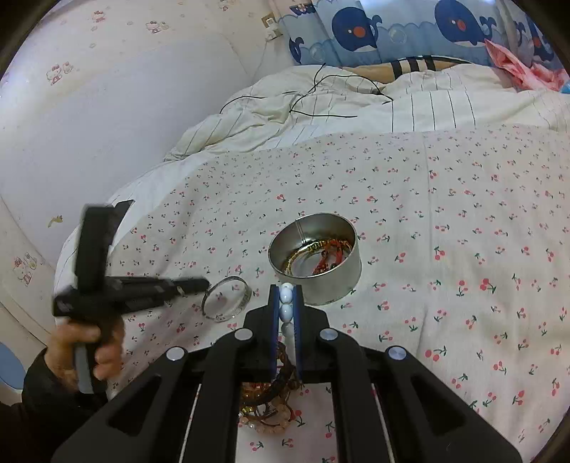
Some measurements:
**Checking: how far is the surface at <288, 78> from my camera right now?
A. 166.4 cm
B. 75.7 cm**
B. 75.7 cm

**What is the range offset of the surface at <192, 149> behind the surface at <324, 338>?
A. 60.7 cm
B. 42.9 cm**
A. 60.7 cm

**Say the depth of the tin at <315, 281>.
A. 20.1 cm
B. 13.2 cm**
A. 20.1 cm

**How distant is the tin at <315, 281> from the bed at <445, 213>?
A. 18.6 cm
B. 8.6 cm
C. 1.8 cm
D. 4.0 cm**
A. 18.6 cm

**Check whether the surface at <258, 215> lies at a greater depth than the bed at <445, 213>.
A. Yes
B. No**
A. Yes

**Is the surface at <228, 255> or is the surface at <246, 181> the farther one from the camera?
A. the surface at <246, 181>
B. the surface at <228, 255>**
A. the surface at <246, 181>

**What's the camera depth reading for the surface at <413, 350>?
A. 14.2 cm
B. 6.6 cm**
A. 14.2 cm

